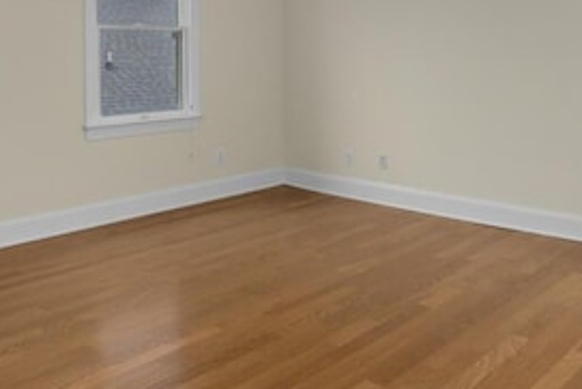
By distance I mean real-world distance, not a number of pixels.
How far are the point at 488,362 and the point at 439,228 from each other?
6.50 ft

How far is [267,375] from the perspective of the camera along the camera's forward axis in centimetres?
262

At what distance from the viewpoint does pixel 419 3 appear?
4927 millimetres

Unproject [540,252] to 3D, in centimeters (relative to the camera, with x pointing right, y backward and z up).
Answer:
(151, -416, -33)

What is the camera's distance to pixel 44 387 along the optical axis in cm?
252

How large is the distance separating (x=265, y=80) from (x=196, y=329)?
10.6 feet

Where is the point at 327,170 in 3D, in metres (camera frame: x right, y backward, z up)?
(0.31, -5.80, 0.23)

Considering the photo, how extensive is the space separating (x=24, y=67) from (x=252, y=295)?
216 centimetres

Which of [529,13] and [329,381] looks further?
[529,13]

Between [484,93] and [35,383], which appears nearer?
[35,383]

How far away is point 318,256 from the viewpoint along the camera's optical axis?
407 centimetres

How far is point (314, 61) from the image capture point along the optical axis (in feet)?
18.8

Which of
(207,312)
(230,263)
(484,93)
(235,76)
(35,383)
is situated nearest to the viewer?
(35,383)

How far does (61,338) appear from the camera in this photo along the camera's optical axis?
293cm

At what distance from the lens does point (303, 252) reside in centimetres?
415

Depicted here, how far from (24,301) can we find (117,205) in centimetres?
158

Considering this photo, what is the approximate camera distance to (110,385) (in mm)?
2532

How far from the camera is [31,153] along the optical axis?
4309 mm

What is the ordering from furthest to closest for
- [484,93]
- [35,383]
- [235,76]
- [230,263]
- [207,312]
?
[235,76] > [484,93] > [230,263] > [207,312] > [35,383]

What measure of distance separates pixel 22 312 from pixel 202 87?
102 inches

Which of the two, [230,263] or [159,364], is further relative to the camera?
[230,263]

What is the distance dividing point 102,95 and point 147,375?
103 inches

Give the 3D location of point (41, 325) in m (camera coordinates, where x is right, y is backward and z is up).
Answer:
(-1.13, -3.06, -0.58)
